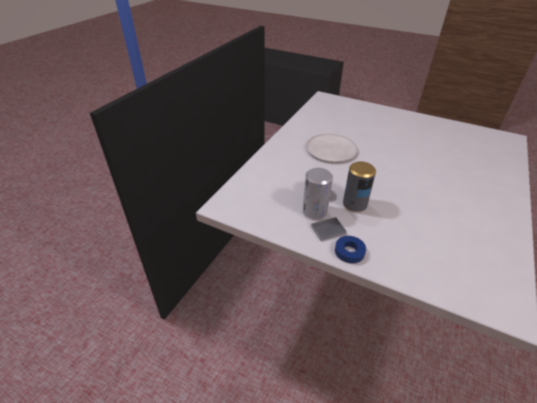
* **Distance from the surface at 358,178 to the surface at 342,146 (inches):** 13.3
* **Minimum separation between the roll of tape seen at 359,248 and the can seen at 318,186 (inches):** 3.4
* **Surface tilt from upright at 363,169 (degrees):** 90
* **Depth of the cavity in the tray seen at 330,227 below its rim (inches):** 0.3
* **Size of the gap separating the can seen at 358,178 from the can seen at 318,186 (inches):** 1.9
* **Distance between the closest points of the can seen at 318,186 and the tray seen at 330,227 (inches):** 0.5
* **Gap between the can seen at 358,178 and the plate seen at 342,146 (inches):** 6.3
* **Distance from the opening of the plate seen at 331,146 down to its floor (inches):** 0.4
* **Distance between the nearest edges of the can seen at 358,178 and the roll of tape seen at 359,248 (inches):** 4.1
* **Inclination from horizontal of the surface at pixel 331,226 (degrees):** 1
